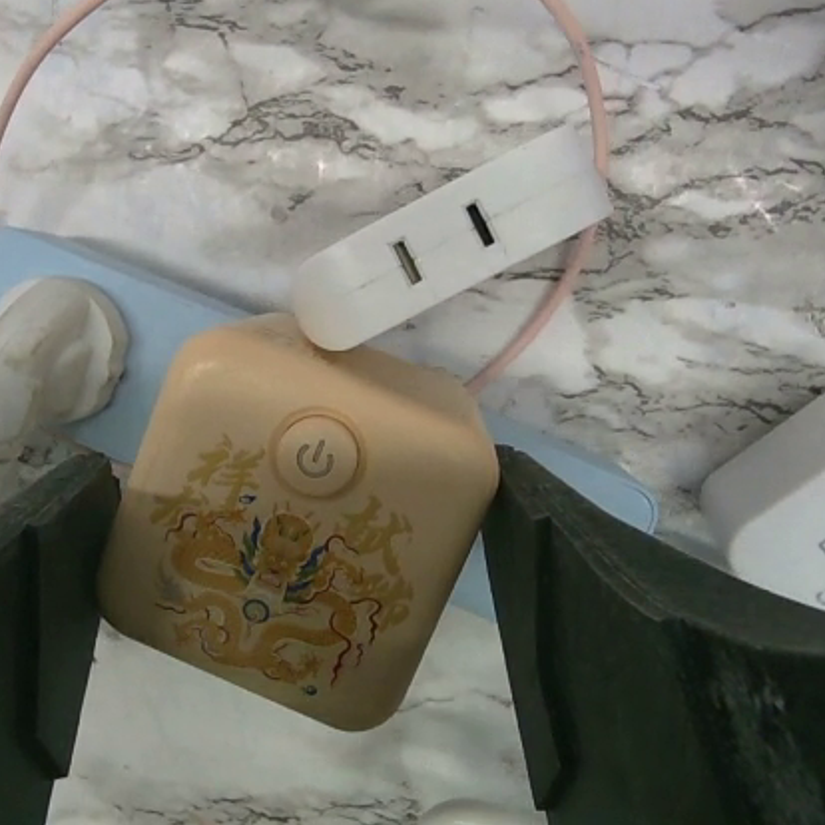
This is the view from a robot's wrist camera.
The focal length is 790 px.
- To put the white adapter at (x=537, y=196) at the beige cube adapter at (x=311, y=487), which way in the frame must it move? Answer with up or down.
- Down.
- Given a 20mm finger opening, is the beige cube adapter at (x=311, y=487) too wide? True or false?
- True.
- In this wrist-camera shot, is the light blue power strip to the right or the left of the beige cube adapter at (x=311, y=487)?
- Left.
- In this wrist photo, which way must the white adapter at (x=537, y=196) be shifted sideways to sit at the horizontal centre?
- Left.
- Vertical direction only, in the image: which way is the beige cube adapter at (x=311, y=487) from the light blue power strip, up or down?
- Down.
